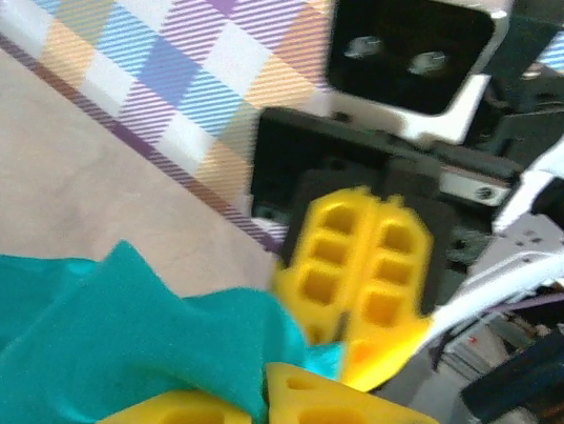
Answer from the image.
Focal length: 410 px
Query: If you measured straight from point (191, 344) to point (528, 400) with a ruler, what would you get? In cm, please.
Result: 78.0 cm
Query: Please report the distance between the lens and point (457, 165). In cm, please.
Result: 15.7 cm
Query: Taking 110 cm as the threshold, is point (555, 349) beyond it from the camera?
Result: No
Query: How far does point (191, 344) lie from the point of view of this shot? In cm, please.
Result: 7.1 cm
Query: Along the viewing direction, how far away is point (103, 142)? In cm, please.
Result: 64.5 cm
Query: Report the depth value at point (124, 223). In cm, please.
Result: 53.7 cm
